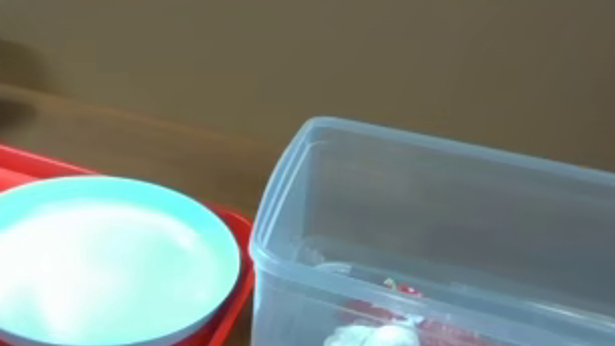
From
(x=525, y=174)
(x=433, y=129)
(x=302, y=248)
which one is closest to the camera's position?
(x=525, y=174)

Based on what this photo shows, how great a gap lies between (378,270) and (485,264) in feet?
0.220

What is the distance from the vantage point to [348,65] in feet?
1.933

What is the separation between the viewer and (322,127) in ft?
1.363

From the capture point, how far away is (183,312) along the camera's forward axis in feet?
1.248

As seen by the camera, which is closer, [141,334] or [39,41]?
[141,334]

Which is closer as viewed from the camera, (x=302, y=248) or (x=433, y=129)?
(x=302, y=248)

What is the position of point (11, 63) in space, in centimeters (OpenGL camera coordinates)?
(-31.8, 11.8, -65.6)

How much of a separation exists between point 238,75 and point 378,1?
14.5 cm

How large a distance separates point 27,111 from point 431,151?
403 millimetres

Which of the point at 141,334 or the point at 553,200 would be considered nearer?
the point at 141,334

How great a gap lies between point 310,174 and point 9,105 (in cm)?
36.6

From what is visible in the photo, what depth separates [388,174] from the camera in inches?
16.99

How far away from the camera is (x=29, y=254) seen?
40.2cm

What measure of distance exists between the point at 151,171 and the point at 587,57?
0.359 meters

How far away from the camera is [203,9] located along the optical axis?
0.591m

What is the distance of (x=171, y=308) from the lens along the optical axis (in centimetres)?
38.3

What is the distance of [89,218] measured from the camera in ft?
1.477

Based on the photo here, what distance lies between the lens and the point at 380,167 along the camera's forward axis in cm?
43.0

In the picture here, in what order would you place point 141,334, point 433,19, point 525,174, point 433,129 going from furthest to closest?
point 433,129, point 433,19, point 525,174, point 141,334

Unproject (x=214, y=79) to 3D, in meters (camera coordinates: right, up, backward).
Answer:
(-0.090, 0.090, -0.620)

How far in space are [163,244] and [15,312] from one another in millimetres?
114

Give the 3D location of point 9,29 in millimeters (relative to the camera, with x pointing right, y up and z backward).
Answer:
(-313, 151, -639)
